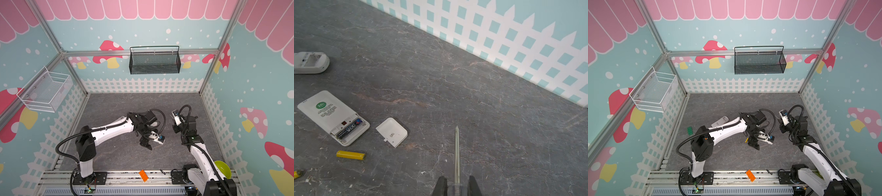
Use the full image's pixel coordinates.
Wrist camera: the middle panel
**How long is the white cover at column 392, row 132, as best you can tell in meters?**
Around 0.057 m, longest side.

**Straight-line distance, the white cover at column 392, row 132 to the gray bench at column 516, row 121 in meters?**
0.304 m or so.

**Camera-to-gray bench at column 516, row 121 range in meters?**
About 0.351 m from the camera.

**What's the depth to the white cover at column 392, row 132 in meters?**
The camera is 0.269 m from the white cover at column 392, row 132.

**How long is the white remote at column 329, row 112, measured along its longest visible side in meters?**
Best guess, 0.129 m.

